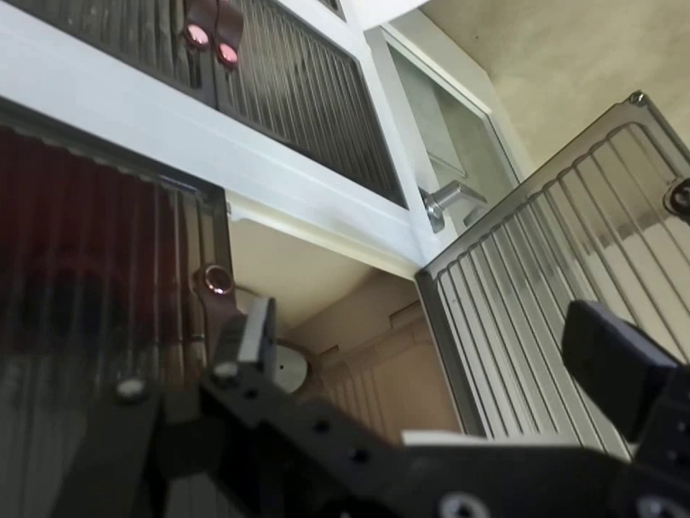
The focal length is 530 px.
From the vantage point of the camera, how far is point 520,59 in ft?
6.308

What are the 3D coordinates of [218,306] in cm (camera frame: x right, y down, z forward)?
(-6.2, 2.3, 25.5)

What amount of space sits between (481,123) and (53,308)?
5.045 ft

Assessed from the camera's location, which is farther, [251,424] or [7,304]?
[7,304]

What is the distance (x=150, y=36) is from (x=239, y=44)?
0.082 metres

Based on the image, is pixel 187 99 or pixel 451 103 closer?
pixel 187 99

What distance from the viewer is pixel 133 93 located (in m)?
0.282

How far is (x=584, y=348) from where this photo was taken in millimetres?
153

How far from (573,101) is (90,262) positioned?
2.249 meters

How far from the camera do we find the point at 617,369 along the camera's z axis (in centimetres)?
13.7

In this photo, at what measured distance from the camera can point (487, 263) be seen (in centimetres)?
37.4

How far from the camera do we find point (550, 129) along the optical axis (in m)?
2.249

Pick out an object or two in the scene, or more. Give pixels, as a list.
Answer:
- open door (526, 288)

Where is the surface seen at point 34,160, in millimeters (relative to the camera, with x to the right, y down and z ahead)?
(-139, -44, 229)

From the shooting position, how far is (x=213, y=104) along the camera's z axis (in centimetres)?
32.6

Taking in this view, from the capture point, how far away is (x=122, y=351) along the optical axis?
21.5 cm

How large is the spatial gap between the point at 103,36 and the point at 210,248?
0.447 feet

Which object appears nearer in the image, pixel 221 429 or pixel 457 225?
pixel 221 429
